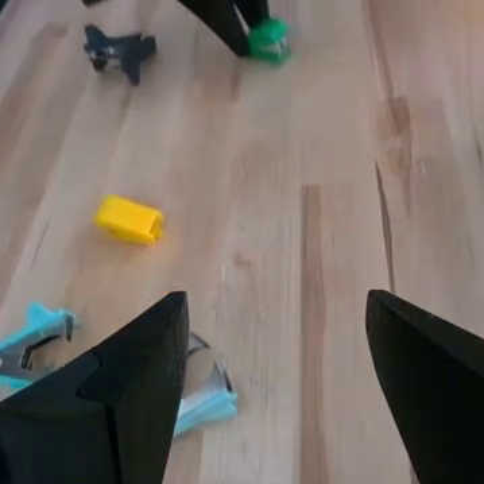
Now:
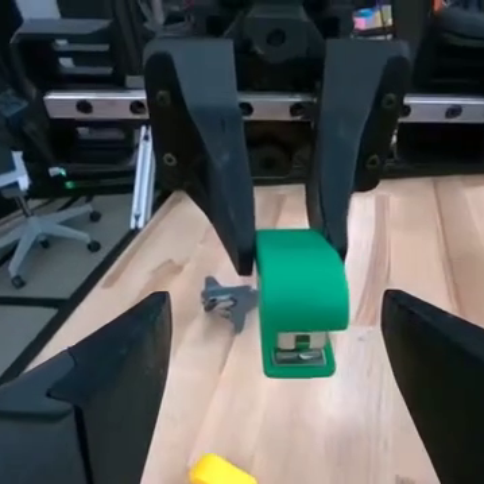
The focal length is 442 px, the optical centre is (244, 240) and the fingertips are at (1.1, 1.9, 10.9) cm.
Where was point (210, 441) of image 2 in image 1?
[115, 188]
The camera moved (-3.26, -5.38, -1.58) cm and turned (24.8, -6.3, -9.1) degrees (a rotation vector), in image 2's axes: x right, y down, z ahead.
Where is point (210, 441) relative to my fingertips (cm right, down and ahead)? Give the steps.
In image 1: (115, 188)
Lens distortion: small
With the camera's turn undone = (115, 188) rotated by (-24.8, 6.3, 9.1) degrees = (158, 366)
Shift in y = 366 − 441 = -75 px
Pixels from centre = 366 − 240 = 126 px
Depth = (focal length × move down − pixels from centre × move ahead) ÷ shift = (442 × (-5.38) − 126 × (-1.58)) ÷ (-75) = (-2377.96 − (-199.08)) ÷ (-75) = -2178.88 ÷ (-75) = 29.1 cm
Right of the camera ≈ -2.2 cm
Down from the camera ≈ 13.4 cm
From the fingertips = (right, down, depth) − fingertips = (-2.2, 13.4, 29.1) − (1.1, 1.9, 10.9) = (-3.3, 11.5, 18.2) cm
Would closing now pinch that exact spot? no
